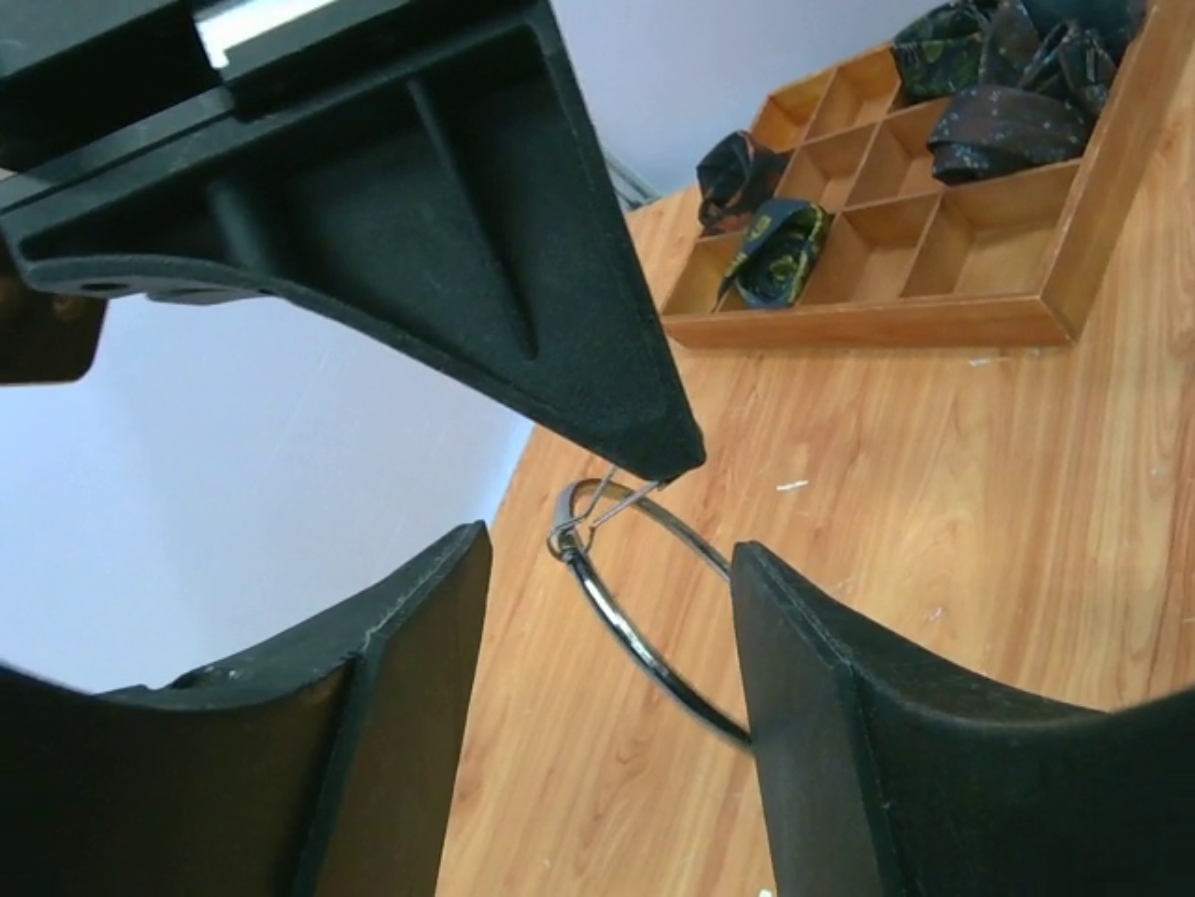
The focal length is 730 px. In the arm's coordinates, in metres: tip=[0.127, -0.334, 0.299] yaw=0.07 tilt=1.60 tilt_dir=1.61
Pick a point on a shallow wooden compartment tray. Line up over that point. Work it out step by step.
Shallow wooden compartment tray: pixel (994, 262)
Spot straight below the gripper: (1127, 834)
Gap right in the picture ≈ 0.063 m, after correcting for the viewing angle (in raw pixels, the point is left of the landing spot)
Gap up in the picture ≈ 0.321 m
Picture right, in the arm's axes = (cos(yaw), sin(yaw)) = (cos(0.07), sin(0.07)) = (0.998, 0.070)
Picture up, in the arm's axes = (-sin(yaw), cos(yaw)) = (-0.070, 0.998)
Move = gap right × picture right + gap up × picture up = 0.063 × (0.998, 0.070) + 0.321 × (-0.070, 0.998) = (0.040, 0.325) m
New position = tip + move = (0.127, -0.334) + (0.040, 0.325) = (0.167, -0.009) m
Distance to move = √(0.040² + 0.325²) = 0.327 m
Already lined up (within 0.02 m)? 0.327 ≥ 0.02, so no
